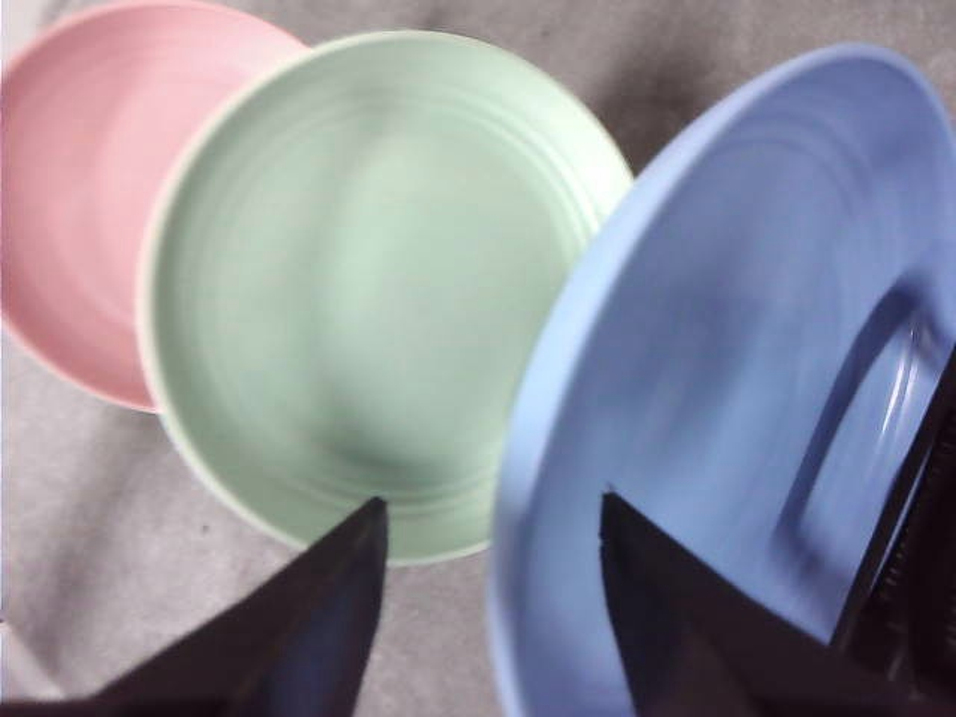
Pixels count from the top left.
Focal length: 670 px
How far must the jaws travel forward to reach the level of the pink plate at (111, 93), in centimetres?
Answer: 24.8 cm
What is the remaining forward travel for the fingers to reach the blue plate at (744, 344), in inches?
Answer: 3.1 in
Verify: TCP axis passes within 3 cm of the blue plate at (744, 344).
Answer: no
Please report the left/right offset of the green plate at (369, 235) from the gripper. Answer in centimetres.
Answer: left: 4.9 cm
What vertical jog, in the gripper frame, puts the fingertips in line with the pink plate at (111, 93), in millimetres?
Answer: up: 73 mm
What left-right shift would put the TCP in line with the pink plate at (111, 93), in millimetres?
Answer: left: 184 mm
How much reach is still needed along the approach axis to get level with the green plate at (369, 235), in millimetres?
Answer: 168 mm
